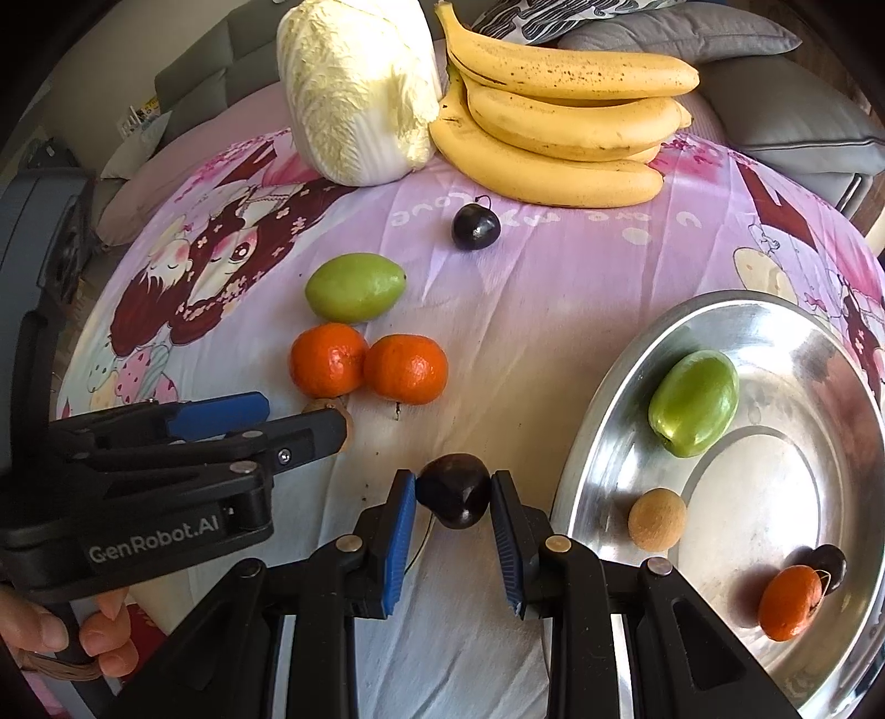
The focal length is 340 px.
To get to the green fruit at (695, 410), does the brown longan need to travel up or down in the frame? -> up
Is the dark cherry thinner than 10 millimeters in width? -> no
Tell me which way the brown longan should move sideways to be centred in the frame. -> left
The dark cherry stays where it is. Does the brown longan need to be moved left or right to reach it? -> left
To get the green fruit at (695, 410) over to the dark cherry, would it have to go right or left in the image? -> left
